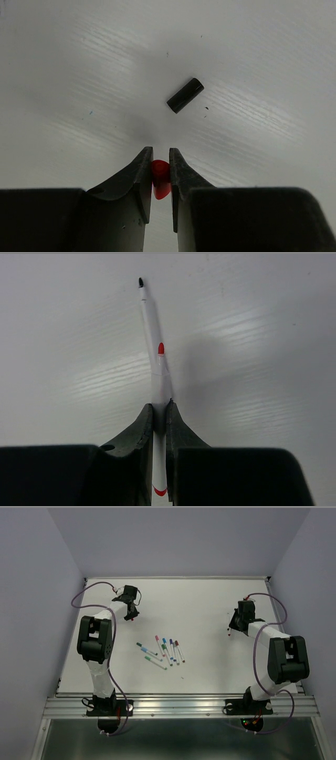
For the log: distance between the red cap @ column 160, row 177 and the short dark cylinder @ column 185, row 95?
6.6 cm.

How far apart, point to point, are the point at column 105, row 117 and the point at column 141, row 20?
7.9 cm.

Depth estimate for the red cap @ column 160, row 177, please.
12.8 cm.

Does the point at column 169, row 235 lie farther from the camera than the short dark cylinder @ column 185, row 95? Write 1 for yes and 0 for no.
1

